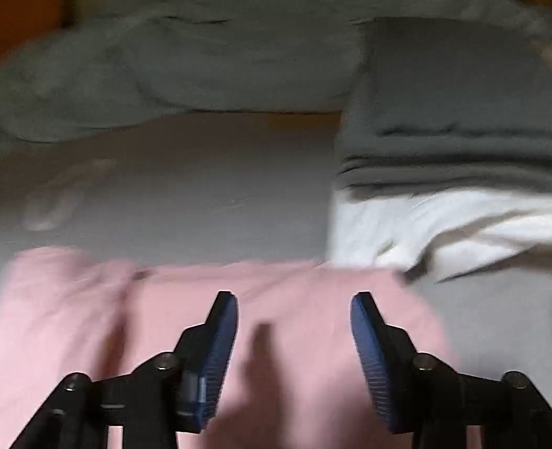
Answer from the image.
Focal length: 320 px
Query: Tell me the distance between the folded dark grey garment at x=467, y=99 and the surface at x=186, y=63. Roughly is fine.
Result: The distance of the folded dark grey garment at x=467, y=99 from the surface at x=186, y=63 is about 37 cm.
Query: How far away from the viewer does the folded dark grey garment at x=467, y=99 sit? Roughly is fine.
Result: The z-distance from the camera to the folded dark grey garment at x=467, y=99 is 15 cm.
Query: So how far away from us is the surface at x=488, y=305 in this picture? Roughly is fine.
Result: The surface at x=488, y=305 sits 15 cm from the camera.
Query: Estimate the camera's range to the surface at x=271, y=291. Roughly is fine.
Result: The surface at x=271, y=291 is at a depth of 17 cm.
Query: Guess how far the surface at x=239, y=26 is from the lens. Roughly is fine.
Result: The scene depth at the surface at x=239, y=26 is 43 cm.
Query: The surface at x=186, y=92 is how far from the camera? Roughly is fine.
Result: The camera is separated from the surface at x=186, y=92 by 41 cm.
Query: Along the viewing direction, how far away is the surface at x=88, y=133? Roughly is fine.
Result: The distance from the camera to the surface at x=88, y=133 is 45 cm.
